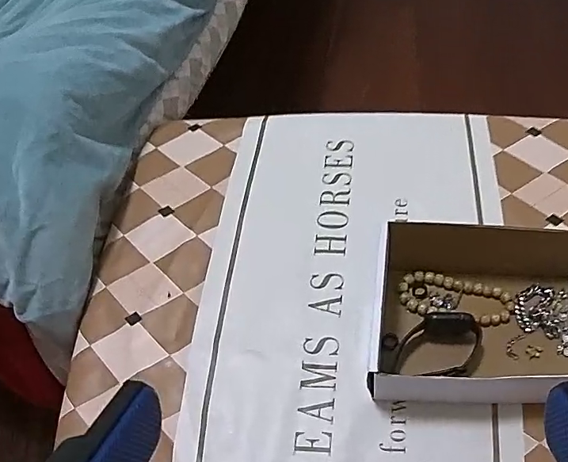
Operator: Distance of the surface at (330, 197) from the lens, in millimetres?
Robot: 460 mm
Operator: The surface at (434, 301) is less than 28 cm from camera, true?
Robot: no
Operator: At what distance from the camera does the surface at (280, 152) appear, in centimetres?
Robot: 50.5 cm
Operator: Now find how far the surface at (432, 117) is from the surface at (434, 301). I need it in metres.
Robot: 0.227 m
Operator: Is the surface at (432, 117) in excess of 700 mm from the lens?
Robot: no
